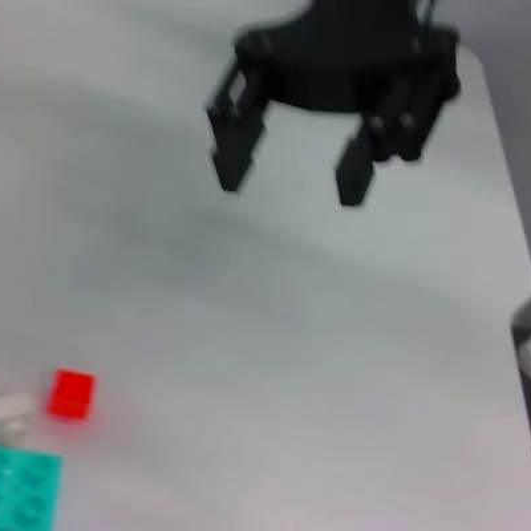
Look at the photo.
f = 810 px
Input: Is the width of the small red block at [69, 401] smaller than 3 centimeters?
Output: yep
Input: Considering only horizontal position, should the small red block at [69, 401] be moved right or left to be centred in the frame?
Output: right
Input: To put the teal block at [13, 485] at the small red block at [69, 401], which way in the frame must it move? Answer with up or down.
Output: up
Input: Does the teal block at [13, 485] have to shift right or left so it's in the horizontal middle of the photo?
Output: right
